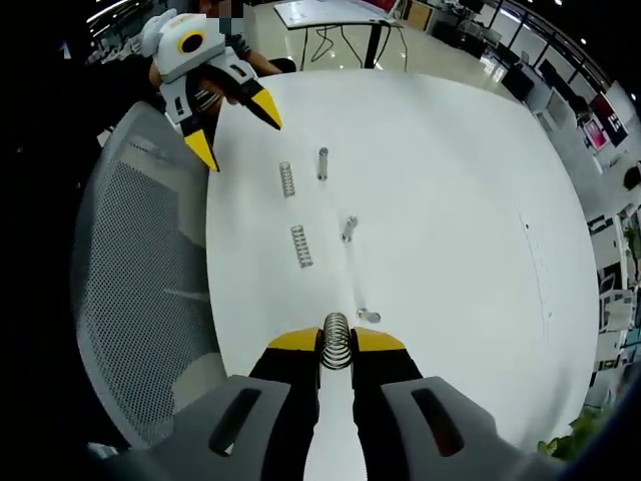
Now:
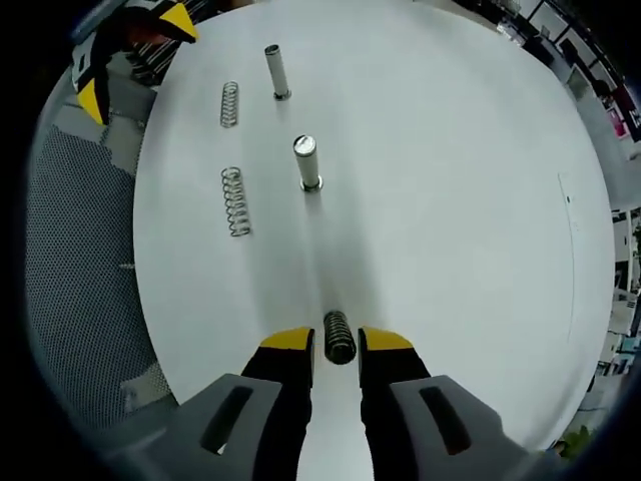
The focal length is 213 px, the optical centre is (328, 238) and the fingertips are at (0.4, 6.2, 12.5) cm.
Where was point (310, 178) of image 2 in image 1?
[347, 231]
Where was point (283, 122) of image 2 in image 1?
[326, 196]
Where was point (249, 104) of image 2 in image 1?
[302, 181]
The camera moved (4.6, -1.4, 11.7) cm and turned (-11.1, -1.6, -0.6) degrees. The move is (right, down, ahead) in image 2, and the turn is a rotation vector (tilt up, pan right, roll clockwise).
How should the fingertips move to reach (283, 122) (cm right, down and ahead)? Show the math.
Same point in image 1: (326, 196)
Lens distortion: too large to triangulate
Depth ≈ 16.1 cm
Right of the camera ≈ -3.8 cm
Down from the camera ≈ -10.0 cm
From the fingertips = (right, down, depth) - fingertips = (-3.8, -10.0, 16.1) - (0.4, 6.2, 12.5) = (-4.2, -16.2, 3.6) cm
Between the fingers? no
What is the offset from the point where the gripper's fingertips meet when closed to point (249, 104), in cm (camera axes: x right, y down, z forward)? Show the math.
Same point in image 1: (302, 181)
Lens distortion: too large to triangulate
Depth ≈ 16.3 cm
Right of the camera ≈ -7.5 cm
Down from the camera ≈ -12.7 cm
From the fingertips = (right, down, depth) - fingertips = (-7.5, -12.7, 16.3) - (0.4, 6.2, 12.5) = (-7.9, -18.9, 3.8) cm
Between the fingers? no
